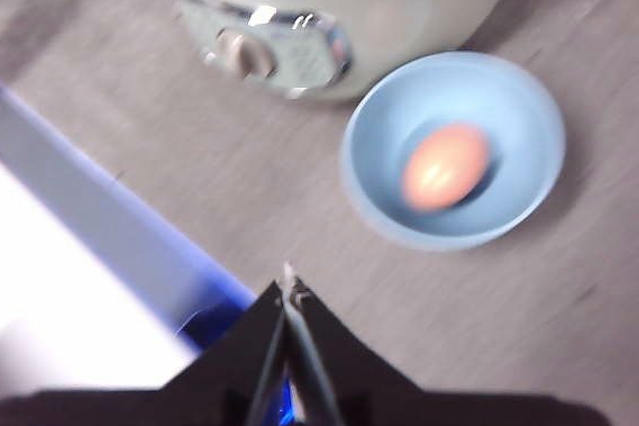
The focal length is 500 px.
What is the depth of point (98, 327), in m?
0.38
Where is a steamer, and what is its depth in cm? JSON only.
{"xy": [370, 6], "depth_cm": 27.8}
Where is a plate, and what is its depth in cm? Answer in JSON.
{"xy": [527, 110], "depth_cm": 30.5}
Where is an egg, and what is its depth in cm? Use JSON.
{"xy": [446, 165], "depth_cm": 31.4}
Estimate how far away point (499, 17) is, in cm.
38.0
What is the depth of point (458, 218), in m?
0.32
